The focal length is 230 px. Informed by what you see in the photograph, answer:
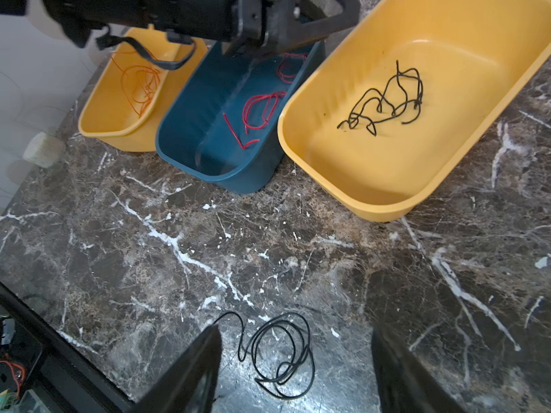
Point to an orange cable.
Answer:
[141, 85]

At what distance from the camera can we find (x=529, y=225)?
17.8cm

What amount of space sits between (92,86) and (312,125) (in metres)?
0.598

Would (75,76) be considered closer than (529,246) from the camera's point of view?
No

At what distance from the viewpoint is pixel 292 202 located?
275 mm

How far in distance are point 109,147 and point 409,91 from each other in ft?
1.687

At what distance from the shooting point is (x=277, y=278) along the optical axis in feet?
0.827

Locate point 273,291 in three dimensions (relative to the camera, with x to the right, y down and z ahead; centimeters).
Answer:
(0.0, 8.5, 24.9)

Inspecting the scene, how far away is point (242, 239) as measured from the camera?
11.23 inches

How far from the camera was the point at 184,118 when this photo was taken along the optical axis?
0.332m

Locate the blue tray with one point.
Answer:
(215, 171)

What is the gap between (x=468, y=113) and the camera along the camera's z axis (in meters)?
0.221

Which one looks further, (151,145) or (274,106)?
(151,145)

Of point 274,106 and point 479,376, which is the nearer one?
point 479,376

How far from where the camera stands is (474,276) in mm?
183

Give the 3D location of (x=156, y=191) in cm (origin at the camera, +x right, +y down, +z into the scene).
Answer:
(-18.0, -2.2, 37.3)

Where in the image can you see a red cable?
(258, 110)

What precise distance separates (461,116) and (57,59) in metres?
0.838

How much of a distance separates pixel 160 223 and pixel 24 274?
28.1 cm

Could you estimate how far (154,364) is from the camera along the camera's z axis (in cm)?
27.7
